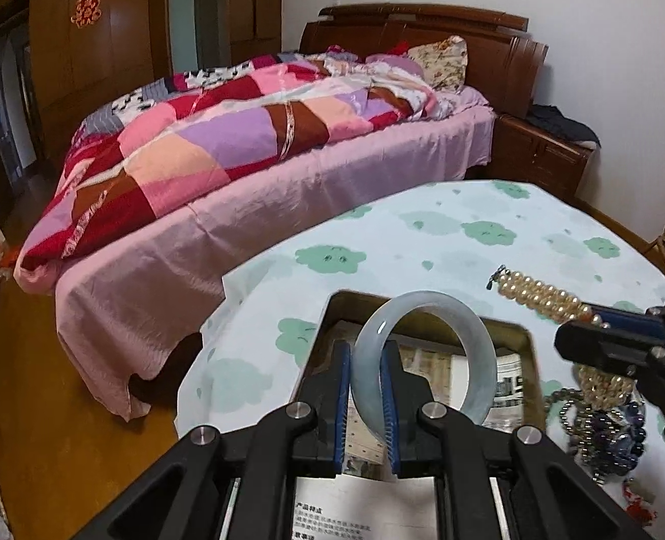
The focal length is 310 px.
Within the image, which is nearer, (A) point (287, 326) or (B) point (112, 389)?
(A) point (287, 326)

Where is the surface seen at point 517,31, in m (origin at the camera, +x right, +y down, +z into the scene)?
(1.017, -1.383, 1.161)

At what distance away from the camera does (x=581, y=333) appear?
0.095m

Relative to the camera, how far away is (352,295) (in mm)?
219

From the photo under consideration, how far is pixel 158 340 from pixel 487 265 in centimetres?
74.8

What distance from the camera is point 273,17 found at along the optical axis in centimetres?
252.9

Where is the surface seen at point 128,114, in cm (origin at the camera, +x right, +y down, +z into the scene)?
(-97.8, -71.4, 110.1)

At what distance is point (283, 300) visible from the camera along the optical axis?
0.265m

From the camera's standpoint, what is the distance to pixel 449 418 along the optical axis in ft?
0.236

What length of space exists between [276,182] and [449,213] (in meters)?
0.532

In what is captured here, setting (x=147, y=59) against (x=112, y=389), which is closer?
(x=112, y=389)

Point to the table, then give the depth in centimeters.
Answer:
(461, 233), 33.3 centimeters

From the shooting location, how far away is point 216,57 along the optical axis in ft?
8.411

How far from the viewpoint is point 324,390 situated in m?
0.090

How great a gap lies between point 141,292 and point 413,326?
63.8 cm

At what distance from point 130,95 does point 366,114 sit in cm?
144.9

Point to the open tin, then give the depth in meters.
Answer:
(529,350), 0.183 meters

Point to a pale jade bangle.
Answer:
(476, 350)

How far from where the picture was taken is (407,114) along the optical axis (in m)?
1.114

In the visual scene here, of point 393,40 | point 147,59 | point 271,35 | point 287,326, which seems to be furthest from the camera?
point 271,35
